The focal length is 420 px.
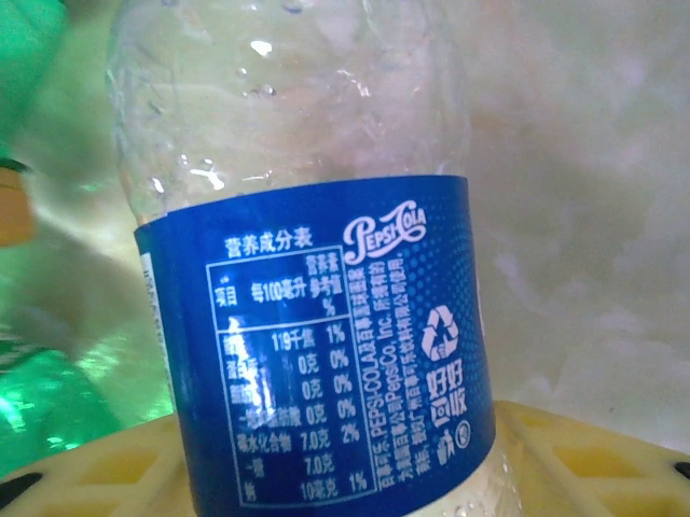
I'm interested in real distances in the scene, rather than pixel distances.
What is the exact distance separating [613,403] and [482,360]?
0.074m

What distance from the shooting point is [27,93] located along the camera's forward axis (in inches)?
4.25

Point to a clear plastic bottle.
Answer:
(313, 323)

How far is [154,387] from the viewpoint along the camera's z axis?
129 mm

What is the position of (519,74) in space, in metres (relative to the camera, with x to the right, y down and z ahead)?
(0.048, -0.052, 0.117)

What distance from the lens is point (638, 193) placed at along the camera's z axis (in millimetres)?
115

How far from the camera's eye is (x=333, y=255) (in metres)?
0.055

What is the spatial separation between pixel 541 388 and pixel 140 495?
104mm

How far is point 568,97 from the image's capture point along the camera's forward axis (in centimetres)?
11.6

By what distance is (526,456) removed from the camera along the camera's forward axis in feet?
0.218

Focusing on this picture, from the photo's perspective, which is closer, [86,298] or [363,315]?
[363,315]

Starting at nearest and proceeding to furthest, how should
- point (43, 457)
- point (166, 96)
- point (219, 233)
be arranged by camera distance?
point (219, 233)
point (166, 96)
point (43, 457)

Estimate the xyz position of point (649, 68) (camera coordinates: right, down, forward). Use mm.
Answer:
(83, -52, 114)

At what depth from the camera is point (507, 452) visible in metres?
0.075

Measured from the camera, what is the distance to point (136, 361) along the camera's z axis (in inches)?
5.07

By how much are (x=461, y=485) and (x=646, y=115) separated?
11.1 centimetres

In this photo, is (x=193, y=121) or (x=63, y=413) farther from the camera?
(x=63, y=413)

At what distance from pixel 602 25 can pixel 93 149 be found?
0.500ft
